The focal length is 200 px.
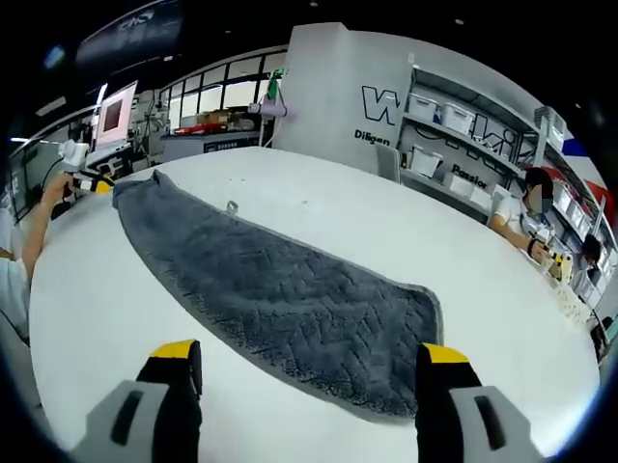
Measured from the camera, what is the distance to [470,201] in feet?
4.637

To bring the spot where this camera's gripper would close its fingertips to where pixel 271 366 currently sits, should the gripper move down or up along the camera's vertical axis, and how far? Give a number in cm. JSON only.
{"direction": "down", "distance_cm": 4.0}

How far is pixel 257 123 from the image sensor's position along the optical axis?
213.1 cm

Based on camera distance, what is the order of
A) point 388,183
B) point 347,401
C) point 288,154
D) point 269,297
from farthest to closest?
1. point 288,154
2. point 388,183
3. point 269,297
4. point 347,401

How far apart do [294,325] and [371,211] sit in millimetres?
363

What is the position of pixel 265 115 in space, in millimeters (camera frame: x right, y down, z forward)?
(-510, -1514, 1921)

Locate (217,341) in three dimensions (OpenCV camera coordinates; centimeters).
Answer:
(-8.4, 8.7, 15.7)

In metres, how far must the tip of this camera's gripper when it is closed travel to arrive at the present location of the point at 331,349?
0.038

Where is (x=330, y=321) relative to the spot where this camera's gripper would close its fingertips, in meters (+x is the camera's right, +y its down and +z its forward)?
(0.008, 0.013, 0.047)

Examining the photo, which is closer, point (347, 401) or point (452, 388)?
point (452, 388)

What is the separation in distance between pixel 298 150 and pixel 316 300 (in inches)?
106.26

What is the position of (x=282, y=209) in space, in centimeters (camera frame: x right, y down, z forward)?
(-5.4, -7.4, 39.3)

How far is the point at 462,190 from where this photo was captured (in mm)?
1490

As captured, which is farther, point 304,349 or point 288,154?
point 288,154

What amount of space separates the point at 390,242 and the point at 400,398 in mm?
281

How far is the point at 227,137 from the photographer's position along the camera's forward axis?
6.389 feet

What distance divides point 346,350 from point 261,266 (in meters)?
0.130

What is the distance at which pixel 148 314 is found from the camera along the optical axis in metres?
0.155

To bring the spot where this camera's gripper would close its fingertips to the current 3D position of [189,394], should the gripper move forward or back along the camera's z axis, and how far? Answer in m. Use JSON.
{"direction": "back", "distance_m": 0.072}

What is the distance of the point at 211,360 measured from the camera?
14.0 centimetres

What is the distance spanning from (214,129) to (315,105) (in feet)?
4.217

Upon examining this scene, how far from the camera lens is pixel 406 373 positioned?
0.436 ft

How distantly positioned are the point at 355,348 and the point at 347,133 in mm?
2582

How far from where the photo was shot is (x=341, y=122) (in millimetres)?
2156

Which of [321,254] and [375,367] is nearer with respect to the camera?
[375,367]

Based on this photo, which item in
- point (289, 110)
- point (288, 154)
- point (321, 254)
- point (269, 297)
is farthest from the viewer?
point (289, 110)

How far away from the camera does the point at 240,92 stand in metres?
2.725
